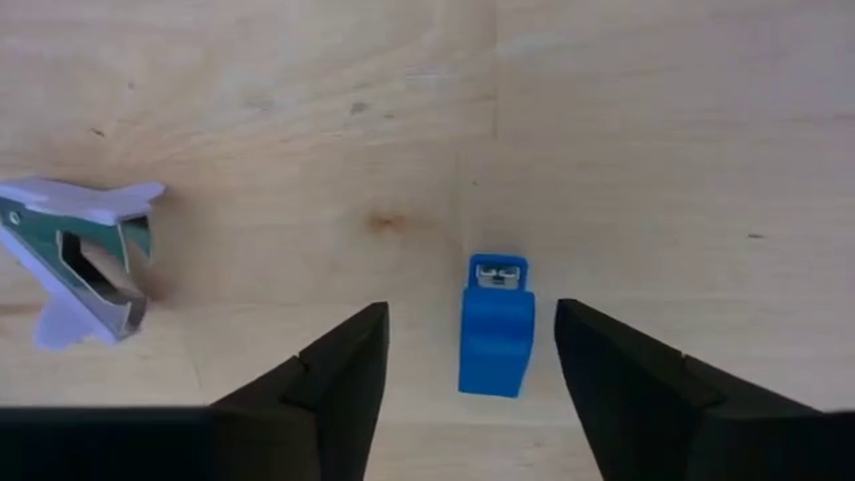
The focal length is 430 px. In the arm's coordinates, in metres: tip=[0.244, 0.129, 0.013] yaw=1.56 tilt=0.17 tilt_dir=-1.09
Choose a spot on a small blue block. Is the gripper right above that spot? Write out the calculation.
Small blue block: at (497, 344)
Going straight down, the gripper lands at: (471, 317)
Offset right in the picture: about 0.007 m
Offset up in the picture: about -0.003 m
Picture right, in the arm's axes = (cos(yaw), sin(yaw)) = (cos(1.56), sin(1.56)) = (0.011, 1.000)
Picture up, in the arm's axes = (-sin(yaw), cos(yaw)) = (-1.000, 0.011)
Move = offset right * picture right + offset up * picture up = 0.007 * (0.011, 1.000) + (-0.003) * (-1.000, 0.011) = (0.003, 0.007) m
New position = tip + move = (0.244, 0.129) + (0.003, 0.007) = (0.247, 0.136) m
Length of the move = sqrt(0.003^2 + 0.007^2) = 0.008 m
Lined up (within 0.02 m)? 0.008 < 0.02, so yes
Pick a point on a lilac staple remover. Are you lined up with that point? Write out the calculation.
Lilac staple remover: at (80, 257)
Going straight down, the gripper lands at: (471, 317)
Offset right in the picture: about -0.116 m
Offset up in the picture: about 0.007 m
Picture right, in the arm's axes = (cos(yaw), sin(yaw)) = (cos(1.56), sin(1.56)) = (0.011, 1.000)
Picture up, in the arm's axes = (-sin(yaw), cos(yaw)) = (-1.000, 0.011)
Move = offset right * picture right + offset up * picture up = -0.116 * (0.011, 1.000) + 0.007 * (-1.000, 0.011) = (-0.008, -0.116) m
New position = tip + move = (0.244, 0.129) + (-0.008, -0.116) = (0.236, 0.013) m
Length of the move = sqrt((-0.008)^2 + (-0.116)^2) = 0.116 m
Lined up (within 0.02 m)? 0.116 >= 0.02, so no
